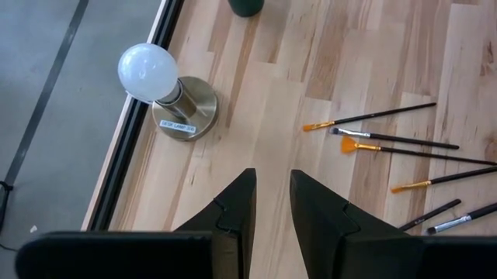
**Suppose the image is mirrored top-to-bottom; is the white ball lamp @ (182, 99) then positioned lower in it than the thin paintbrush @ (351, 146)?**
Yes.

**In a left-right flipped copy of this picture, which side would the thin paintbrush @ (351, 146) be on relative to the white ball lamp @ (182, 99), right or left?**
Left.

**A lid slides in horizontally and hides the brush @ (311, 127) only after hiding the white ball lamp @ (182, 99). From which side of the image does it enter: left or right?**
Left.

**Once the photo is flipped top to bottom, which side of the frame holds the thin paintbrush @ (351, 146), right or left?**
Right.

